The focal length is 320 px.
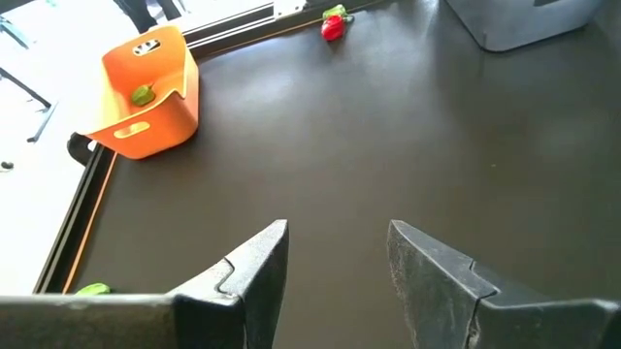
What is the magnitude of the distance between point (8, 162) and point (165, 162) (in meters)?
2.633

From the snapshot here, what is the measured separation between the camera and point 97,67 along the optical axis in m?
0.475

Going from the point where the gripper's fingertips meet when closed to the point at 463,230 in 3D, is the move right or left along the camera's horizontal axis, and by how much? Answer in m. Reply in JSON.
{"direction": "right", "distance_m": 0.124}

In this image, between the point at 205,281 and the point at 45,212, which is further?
the point at 45,212

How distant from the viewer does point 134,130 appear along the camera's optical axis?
39.7 centimetres

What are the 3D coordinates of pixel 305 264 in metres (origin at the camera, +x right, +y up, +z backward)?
(-0.008, -0.084, -0.304)

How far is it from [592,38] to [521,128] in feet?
0.494

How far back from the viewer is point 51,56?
2.953m

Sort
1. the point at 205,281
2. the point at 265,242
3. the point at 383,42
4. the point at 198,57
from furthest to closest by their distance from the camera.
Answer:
1. the point at 198,57
2. the point at 383,42
3. the point at 265,242
4. the point at 205,281

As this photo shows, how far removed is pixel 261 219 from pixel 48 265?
0.273m

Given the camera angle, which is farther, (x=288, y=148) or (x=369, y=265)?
(x=288, y=148)

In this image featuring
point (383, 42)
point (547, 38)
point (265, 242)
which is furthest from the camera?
point (383, 42)

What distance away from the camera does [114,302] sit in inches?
1.37

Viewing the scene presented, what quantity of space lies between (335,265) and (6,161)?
295.3cm

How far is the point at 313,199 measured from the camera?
13.37 inches

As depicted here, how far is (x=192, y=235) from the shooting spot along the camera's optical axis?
35.9cm

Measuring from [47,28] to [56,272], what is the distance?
395.6cm

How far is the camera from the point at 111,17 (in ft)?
9.558

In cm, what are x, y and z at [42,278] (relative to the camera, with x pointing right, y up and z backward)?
(-31.9, -11.9, -36.6)

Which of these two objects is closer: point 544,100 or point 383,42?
point 544,100

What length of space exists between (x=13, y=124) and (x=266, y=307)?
3.410 metres

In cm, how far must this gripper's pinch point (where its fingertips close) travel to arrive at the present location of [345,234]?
20.3

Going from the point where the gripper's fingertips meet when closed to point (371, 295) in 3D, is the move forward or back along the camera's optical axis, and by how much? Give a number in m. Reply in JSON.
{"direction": "forward", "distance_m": 0.162}

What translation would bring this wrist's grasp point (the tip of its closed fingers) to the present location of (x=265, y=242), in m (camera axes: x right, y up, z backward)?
(-0.023, 0.002, 0.025)

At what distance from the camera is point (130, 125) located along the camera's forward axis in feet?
1.275

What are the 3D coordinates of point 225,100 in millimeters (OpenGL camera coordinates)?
(-132, 117, -474)

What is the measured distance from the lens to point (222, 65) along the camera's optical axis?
0.527m
